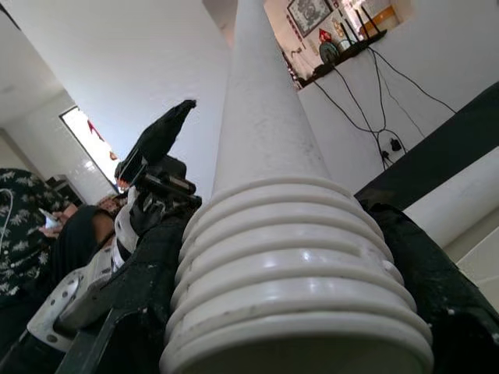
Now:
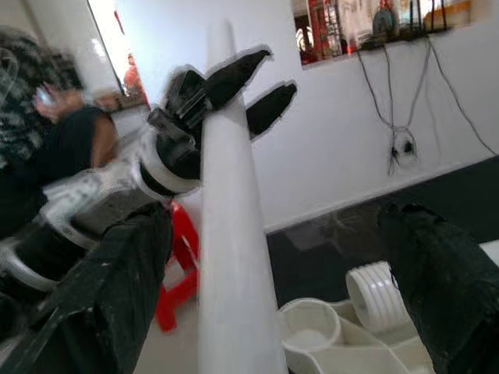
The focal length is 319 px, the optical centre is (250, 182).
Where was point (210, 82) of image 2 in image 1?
moved
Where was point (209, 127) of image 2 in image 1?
moved
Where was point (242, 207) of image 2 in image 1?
moved
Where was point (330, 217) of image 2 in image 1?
hidden
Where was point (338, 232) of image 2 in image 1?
hidden
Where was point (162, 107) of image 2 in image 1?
moved
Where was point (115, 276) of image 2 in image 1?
on the gripper
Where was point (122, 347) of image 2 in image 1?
on the gripper
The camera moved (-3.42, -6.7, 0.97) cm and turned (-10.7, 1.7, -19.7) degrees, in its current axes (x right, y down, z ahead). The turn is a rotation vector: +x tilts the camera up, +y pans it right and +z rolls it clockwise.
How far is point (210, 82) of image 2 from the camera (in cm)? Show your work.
Match in image 1: it moved, so can't triangulate
Depth ≈ 21.4 cm
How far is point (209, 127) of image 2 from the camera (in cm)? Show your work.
Match in image 1: it moved, so can't triangulate
Depth ≈ 21.5 cm
